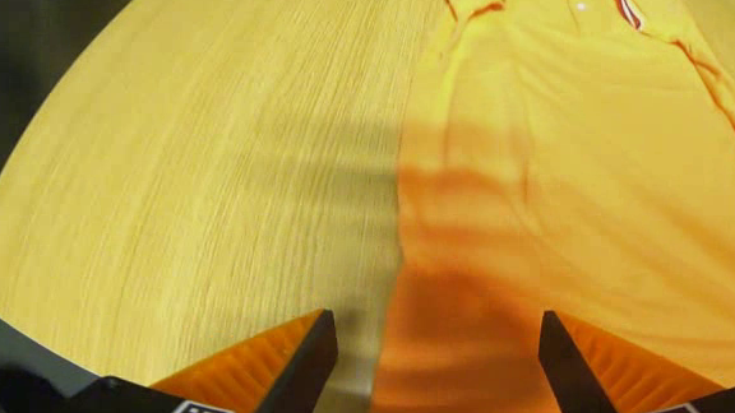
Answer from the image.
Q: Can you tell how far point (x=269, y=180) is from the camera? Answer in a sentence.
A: The distance between the lens and point (x=269, y=180) is 247 millimeters.
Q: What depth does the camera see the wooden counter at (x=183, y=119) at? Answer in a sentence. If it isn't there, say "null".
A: From the viewpoint of this photo, the wooden counter at (x=183, y=119) is 278 millimeters away.
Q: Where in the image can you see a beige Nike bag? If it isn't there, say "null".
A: null
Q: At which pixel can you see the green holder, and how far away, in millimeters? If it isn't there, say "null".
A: null
